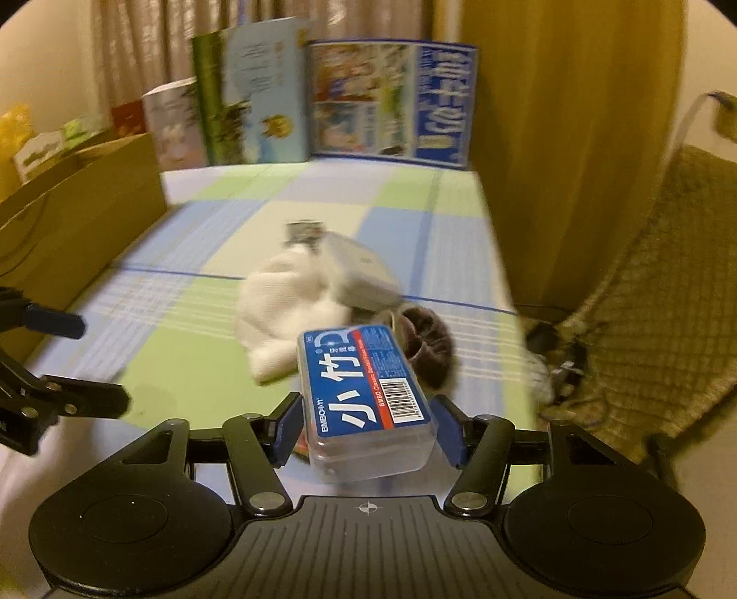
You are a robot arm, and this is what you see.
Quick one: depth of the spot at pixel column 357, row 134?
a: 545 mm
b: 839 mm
a
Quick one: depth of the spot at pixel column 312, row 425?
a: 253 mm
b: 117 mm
b
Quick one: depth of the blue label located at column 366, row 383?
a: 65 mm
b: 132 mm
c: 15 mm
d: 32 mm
b
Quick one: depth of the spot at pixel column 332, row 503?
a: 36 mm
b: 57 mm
b
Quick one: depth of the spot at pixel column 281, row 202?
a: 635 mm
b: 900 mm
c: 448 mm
c
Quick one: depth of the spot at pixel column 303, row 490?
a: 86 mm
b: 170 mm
b
